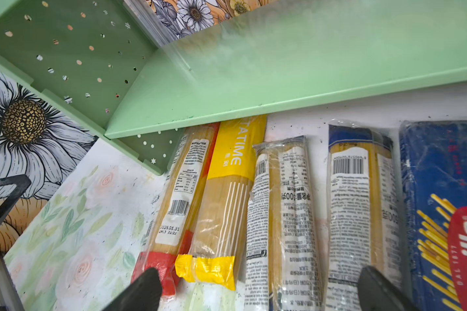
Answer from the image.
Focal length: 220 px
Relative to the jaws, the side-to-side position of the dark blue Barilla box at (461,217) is 0.159 m right.
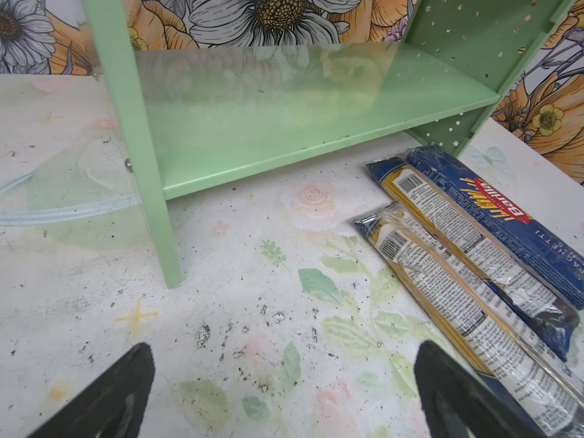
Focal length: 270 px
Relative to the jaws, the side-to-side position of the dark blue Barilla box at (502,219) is 0.293 m right.
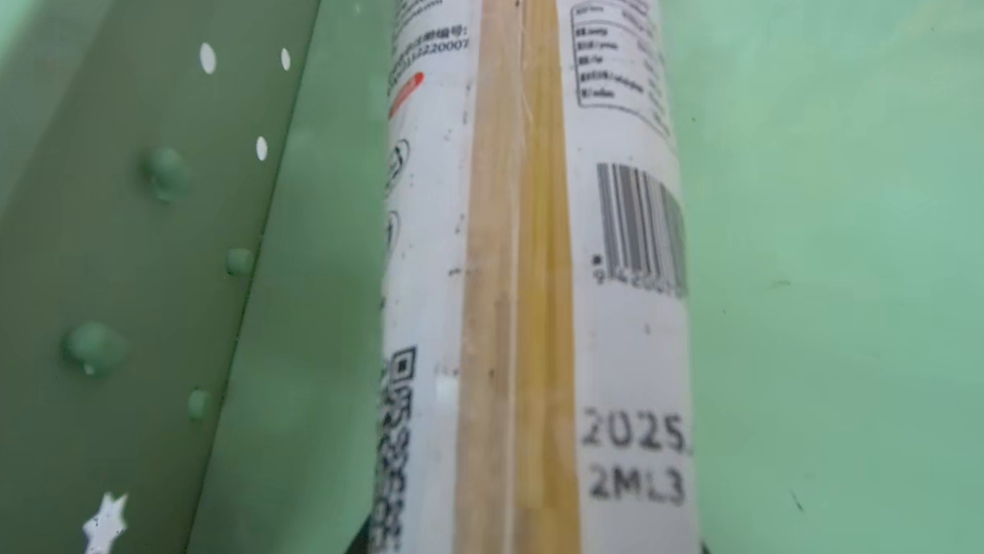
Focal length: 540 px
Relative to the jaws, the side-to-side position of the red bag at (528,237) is 0.001 m right.
